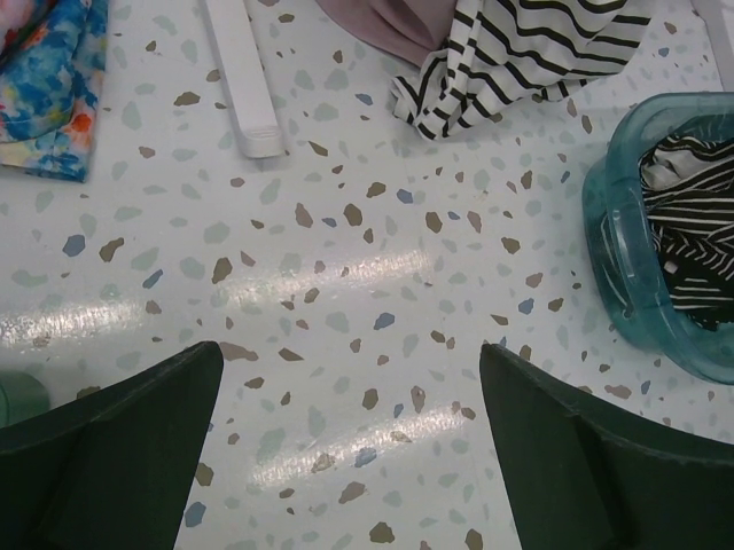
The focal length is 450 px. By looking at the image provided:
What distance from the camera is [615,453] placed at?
0.07m

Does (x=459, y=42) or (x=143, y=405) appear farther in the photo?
(x=459, y=42)

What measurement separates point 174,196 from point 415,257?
0.626ft

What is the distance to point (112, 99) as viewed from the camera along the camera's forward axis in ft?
1.05

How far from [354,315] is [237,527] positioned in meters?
0.17

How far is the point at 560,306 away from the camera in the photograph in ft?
1.35

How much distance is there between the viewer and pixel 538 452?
0.322ft

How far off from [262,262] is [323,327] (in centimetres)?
6.7

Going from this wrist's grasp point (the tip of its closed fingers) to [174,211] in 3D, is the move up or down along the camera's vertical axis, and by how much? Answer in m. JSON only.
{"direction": "up", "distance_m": 0.073}

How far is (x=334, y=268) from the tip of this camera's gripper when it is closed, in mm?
206

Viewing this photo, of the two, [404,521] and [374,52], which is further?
[374,52]

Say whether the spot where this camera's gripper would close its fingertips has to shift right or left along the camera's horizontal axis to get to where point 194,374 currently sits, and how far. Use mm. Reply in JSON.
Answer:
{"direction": "left", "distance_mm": 42}

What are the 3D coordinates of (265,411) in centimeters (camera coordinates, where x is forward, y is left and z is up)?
(31.7, 7.7, -9.5)

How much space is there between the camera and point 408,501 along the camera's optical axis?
0.34m

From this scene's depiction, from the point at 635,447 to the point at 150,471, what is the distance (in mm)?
98

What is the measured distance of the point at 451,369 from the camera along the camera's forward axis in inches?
14.41

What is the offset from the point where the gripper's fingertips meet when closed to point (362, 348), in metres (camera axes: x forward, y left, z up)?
(0.198, 0.001, -0.030)

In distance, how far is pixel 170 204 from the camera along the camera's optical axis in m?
0.32

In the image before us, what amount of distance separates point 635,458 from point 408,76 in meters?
0.39

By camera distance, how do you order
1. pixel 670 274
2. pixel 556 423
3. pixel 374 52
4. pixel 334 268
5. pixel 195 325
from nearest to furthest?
pixel 556 423 → pixel 195 325 → pixel 334 268 → pixel 374 52 → pixel 670 274

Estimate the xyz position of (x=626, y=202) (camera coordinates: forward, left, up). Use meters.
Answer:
(0.352, -0.200, 0.061)

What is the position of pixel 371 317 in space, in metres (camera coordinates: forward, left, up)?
(0.353, 0.003, -0.031)

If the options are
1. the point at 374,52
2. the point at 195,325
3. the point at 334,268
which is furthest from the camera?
the point at 374,52

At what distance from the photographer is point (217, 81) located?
1.133 feet

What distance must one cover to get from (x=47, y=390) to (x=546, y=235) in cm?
40.9

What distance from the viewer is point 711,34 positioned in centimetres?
54.3

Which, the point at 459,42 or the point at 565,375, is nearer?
the point at 459,42
